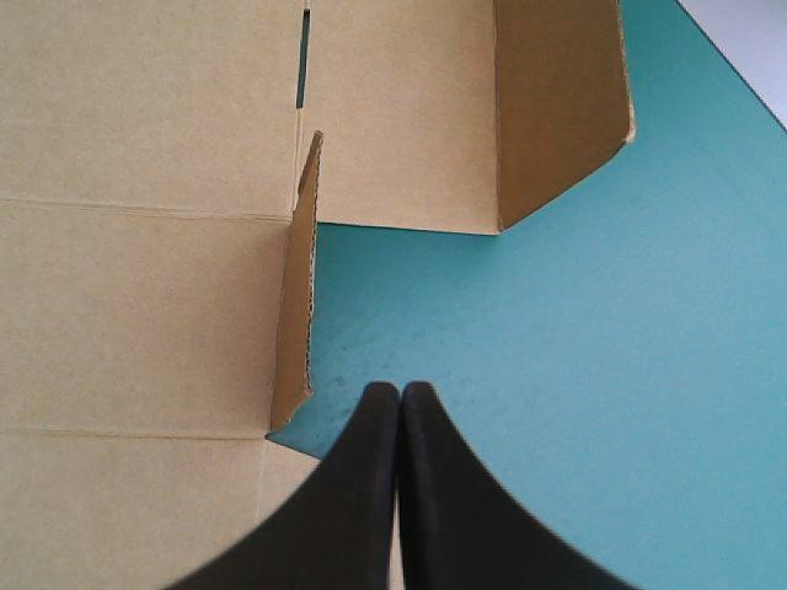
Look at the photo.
1. Let me know the depth of the teal-green cover at <590, 368>. Measure in cm. Roughly is fine. Leave out the unit.
29
2. Relative to the hand, does the teal-green cover at <590, 368> fall on the left or right?
right
